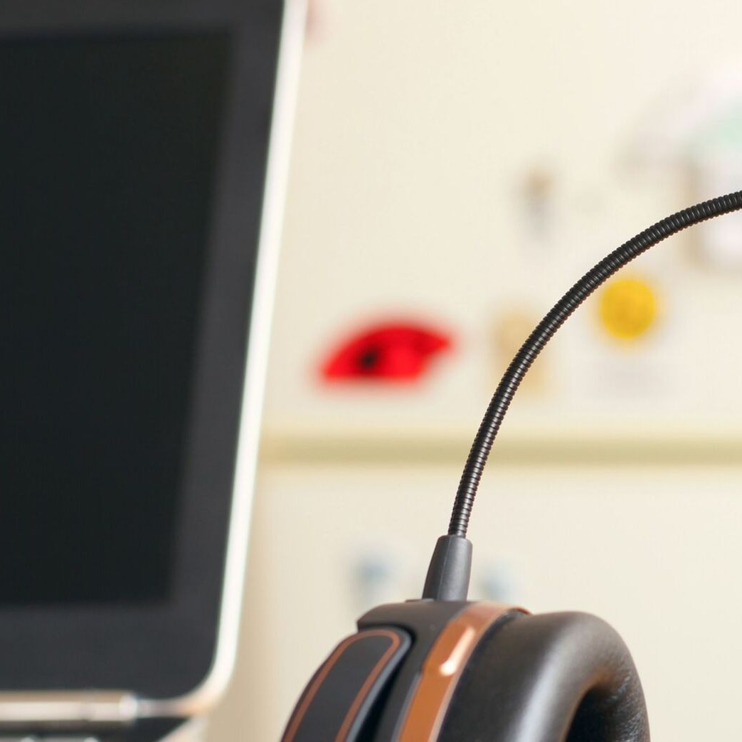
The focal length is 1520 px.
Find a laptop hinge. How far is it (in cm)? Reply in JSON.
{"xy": [41, 707], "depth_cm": 37.4}
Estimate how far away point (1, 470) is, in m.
0.390
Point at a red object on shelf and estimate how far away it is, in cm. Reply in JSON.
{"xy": [385, 353], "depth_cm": 90.3}
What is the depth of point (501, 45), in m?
0.908
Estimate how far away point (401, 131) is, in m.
0.911
